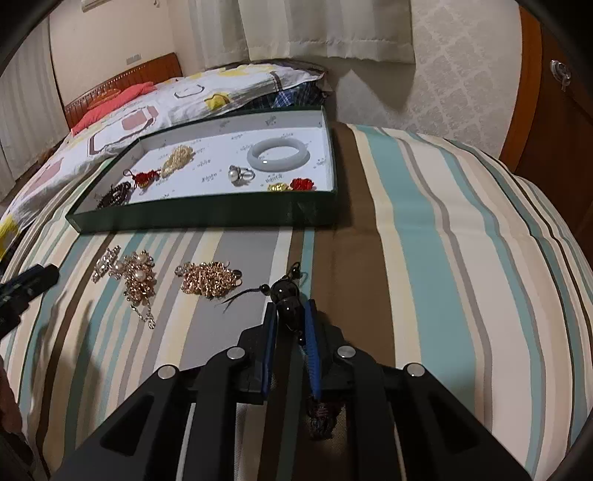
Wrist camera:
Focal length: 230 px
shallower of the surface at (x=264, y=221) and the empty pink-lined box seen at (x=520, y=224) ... empty pink-lined box not found
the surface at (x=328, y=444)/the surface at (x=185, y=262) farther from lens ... surface at (x=185, y=262)
